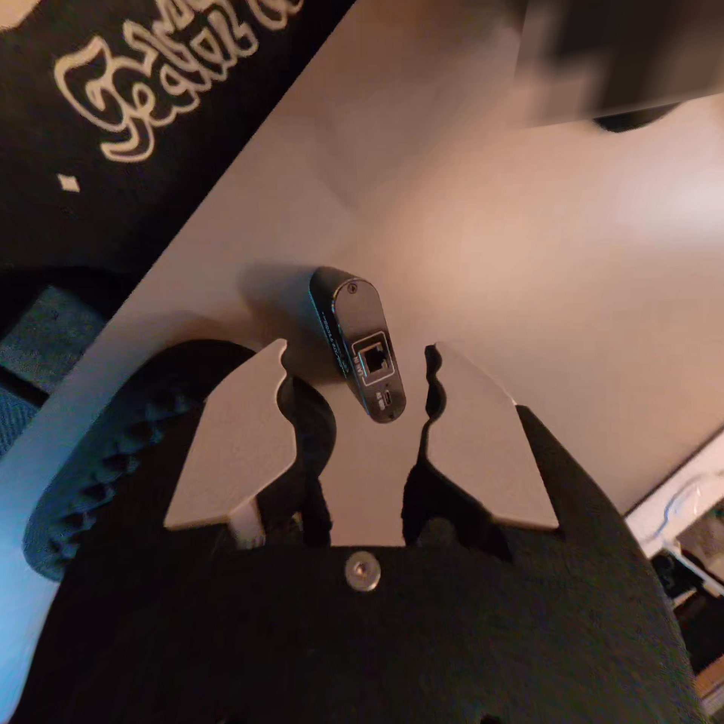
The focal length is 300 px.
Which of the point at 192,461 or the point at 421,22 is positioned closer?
the point at 192,461

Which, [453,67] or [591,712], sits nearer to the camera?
[591,712]

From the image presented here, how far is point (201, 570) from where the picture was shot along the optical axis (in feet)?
0.165

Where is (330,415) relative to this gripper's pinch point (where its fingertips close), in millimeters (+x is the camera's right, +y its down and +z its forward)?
(-21, 43, 54)

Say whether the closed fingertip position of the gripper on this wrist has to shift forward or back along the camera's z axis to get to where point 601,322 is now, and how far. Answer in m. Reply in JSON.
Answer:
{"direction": "forward", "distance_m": 0.105}

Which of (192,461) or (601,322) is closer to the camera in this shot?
(192,461)

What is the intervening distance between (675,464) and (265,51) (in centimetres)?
57.3

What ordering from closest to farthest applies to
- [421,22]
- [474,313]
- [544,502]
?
[544,502]
[421,22]
[474,313]

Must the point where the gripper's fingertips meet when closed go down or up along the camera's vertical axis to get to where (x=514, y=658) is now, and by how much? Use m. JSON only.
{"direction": "down", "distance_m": 0.049}

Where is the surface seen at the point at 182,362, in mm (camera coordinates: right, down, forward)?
(-92, 0, 155)

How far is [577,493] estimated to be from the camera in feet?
0.219

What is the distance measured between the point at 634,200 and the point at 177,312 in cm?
30.4

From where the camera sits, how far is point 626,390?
29.5cm

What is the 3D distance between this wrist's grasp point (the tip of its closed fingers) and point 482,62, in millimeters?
156

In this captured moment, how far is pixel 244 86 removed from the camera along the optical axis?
0.137 m

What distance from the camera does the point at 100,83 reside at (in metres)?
0.121

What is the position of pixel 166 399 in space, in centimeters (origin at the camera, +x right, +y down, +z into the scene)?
(-9.9, 1.9, 15.4)

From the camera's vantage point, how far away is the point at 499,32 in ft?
0.496

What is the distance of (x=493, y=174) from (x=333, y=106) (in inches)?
3.84

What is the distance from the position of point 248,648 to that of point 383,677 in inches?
0.73

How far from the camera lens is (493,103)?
163 millimetres

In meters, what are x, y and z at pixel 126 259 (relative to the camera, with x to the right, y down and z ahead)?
(-0.118, -0.051, 0.152)

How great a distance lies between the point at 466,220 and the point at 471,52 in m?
0.076

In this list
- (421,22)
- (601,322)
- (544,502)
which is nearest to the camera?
(544,502)

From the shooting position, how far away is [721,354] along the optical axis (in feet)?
1.047

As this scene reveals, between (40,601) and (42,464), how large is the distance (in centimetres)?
11.4

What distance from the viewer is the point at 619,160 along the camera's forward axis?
0.646 ft
